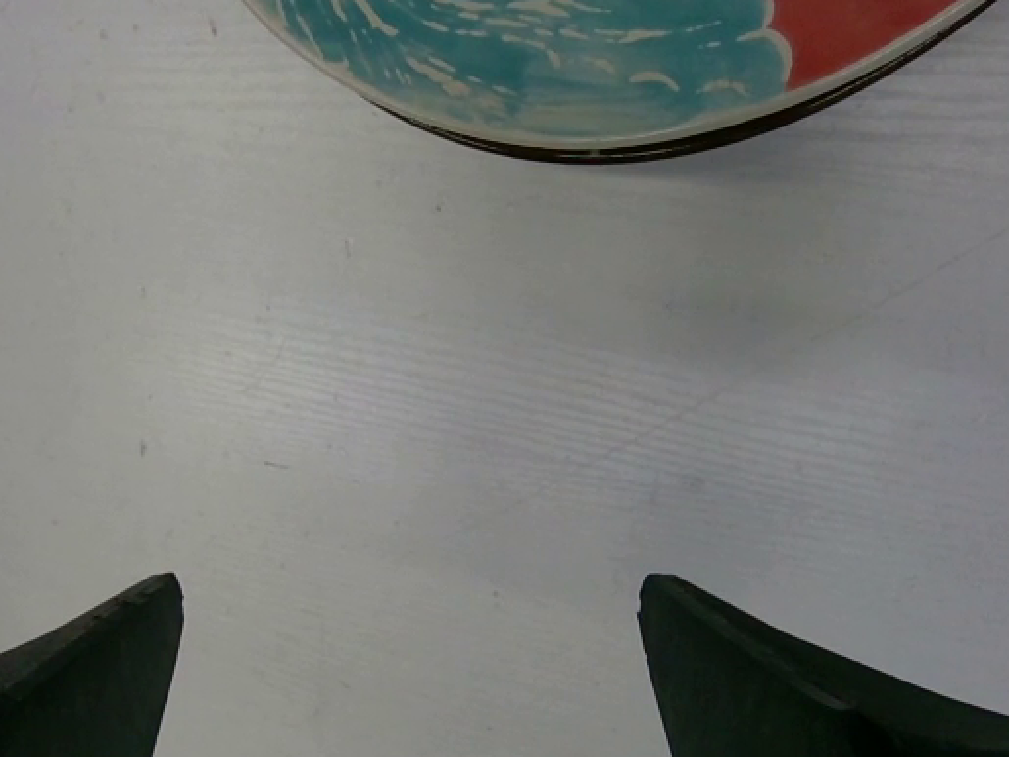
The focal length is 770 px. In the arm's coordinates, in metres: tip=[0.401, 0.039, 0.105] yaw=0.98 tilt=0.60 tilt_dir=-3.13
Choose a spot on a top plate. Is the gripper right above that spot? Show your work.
Top plate: pixel (575, 77)
Spot straight below the gripper: (539, 429)
Gap right in the picture: about 0.016 m
Gap up in the picture: about 0.096 m
Picture right, in the arm's axes = (cos(yaw), sin(yaw)) = (cos(0.98), sin(0.98)) = (0.557, 0.830)
Picture up, in the arm's axes = (-sin(yaw), cos(yaw)) = (-0.830, 0.557)
Move = gap right * picture right + gap up * picture up = 0.016 * (0.557, 0.830) + 0.096 * (-0.830, 0.557) = (-0.071, 0.067) m
Goal = tip + move = (0.401, 0.039) + (-0.071, 0.067) = (0.330, 0.106) m
Length of the move = sqrt((-0.071)^2 + 0.067^2) = 0.098 m
Lined up (within 0.02 m)? 0.098 >= 0.02, so no
